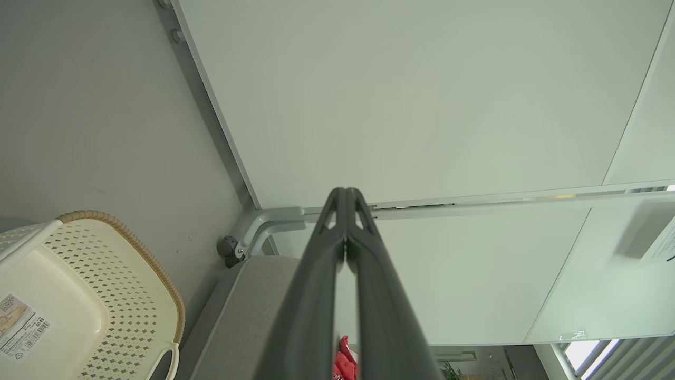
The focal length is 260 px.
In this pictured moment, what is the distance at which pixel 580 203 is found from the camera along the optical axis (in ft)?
2.693

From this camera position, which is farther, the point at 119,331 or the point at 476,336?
the point at 476,336

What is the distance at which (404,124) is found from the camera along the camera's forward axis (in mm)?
726

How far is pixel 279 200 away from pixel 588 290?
134.4 cm

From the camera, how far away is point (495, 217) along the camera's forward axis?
2.907 ft

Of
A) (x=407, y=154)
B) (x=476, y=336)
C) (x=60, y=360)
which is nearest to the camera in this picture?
(x=60, y=360)

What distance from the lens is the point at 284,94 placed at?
70.5cm

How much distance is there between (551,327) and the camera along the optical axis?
1.229m

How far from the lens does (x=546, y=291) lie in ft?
3.506

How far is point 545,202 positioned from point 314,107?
31.83 inches

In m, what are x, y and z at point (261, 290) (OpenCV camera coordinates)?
(-0.196, 0.277, 0.656)

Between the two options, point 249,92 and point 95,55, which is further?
point 249,92

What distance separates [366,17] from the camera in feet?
1.923

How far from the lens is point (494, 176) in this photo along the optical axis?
794mm

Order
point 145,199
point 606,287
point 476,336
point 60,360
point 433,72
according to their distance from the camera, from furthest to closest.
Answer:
point 476,336, point 606,287, point 433,72, point 145,199, point 60,360

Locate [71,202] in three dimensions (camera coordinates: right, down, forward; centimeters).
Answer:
(-45.8, 3.7, 42.2)

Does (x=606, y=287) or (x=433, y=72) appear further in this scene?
(x=606, y=287)

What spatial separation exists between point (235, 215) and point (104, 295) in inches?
19.37

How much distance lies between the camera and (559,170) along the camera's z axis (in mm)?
761

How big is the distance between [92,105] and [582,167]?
123.4cm

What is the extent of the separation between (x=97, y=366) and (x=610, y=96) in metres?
1.237

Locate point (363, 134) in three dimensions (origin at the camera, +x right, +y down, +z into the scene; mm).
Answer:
(74, -137, 755)

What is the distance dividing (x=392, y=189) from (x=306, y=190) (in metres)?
0.290
